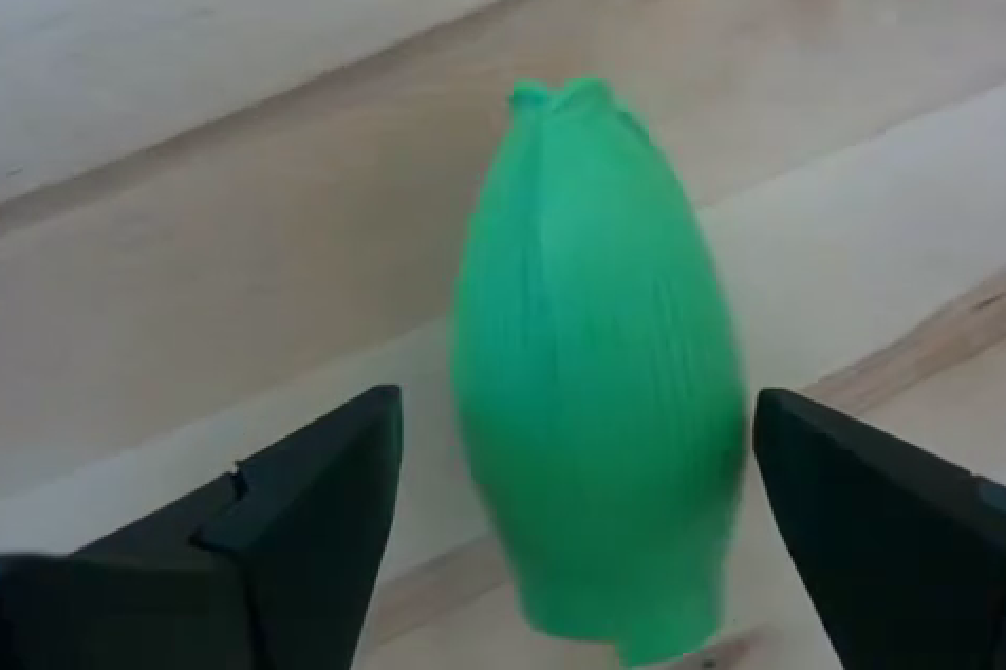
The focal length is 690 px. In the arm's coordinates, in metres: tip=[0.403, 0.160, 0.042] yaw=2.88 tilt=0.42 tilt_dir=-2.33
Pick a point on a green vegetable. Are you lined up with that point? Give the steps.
Green vegetable: pixel (601, 461)
Spot straight below the gripper: (581, 415)
Error right in the image ≈ 0.004 m
Error up in the image ≈ -0.008 m
Image right, in the arm's axes = (cos(yaw), sin(yaw)) = (cos(2.88), sin(2.88)) = (-0.966, 0.259)
Image up, in the arm's axes = (-sin(yaw), cos(yaw)) = (-0.259, -0.966)
Move = error right × image right + error up × image up = 0.004 × (-0.966, 0.259) + (-0.008) × (-0.259, -0.966) = (-0.002, 0.009) m
Target = tip + move = (0.403, 0.160) + (-0.002, 0.009) = (0.401, 0.169) m
Length of the move = √((-0.002)² + 0.009²) = 0.009 m
Lined up (within 0.02 m)? 0.009 < 0.02, so yes
